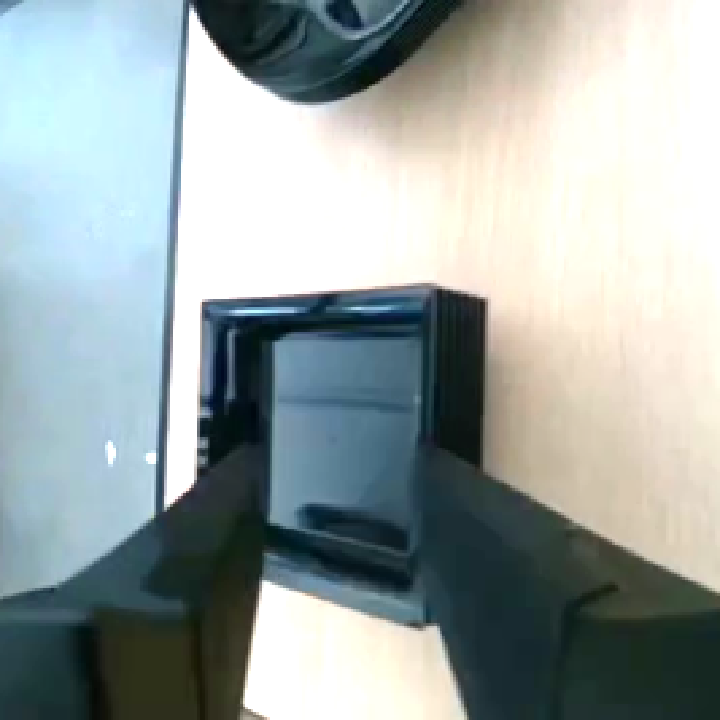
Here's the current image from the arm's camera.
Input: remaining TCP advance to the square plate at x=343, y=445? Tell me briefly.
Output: About 0.8 inches.
